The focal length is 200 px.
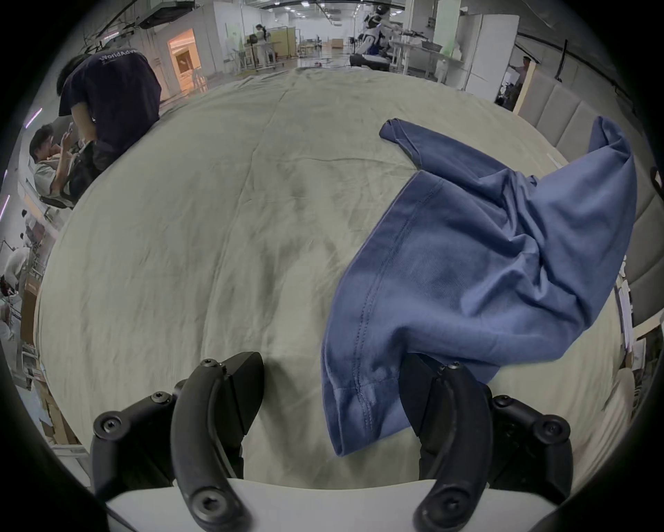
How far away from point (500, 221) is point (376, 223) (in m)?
0.18

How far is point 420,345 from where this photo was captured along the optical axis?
13.0cm

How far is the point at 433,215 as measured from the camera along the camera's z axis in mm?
165

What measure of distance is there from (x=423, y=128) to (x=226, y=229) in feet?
0.84

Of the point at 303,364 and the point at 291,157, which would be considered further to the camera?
the point at 291,157

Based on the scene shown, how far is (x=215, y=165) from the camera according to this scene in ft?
0.60

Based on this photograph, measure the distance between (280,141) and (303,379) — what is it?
23.8 centimetres

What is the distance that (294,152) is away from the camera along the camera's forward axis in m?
0.19

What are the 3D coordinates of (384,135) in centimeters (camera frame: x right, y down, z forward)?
(6.3, -16.0, 20.0)

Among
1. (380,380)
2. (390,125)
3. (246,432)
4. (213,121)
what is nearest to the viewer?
(246,432)

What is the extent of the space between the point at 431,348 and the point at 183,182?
0.984ft

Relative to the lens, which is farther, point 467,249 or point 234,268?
point 467,249

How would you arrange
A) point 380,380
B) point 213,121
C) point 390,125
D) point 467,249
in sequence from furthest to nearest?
point 213,121
point 390,125
point 467,249
point 380,380

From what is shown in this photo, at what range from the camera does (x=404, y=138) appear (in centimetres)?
19.1

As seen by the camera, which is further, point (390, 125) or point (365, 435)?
point (390, 125)

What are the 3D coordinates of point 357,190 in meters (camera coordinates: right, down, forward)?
(0.021, -0.065, 0.158)

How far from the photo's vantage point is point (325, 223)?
0.14m

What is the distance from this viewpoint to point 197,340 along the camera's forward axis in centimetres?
10.3

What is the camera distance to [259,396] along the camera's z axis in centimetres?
9.3

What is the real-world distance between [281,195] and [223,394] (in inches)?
5.79

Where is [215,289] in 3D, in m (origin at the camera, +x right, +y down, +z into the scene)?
(-0.080, 0.015, 0.119)

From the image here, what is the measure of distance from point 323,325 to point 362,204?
0.10 m

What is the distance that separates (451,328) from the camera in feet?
0.41
